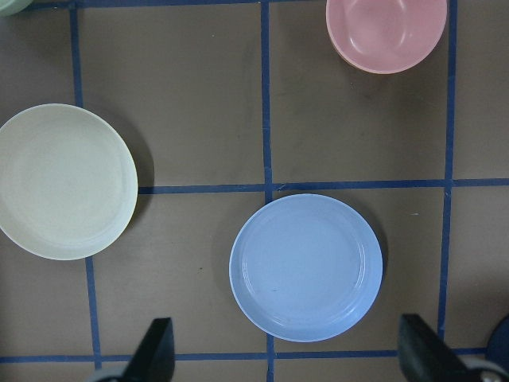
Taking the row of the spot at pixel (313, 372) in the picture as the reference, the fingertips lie above it.
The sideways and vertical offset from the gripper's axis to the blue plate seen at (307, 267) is 5.7 cm right and 8.4 cm down.
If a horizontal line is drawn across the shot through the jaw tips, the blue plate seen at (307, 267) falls above it.
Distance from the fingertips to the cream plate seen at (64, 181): 42.9 cm.
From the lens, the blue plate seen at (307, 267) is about 50.4 cm away.
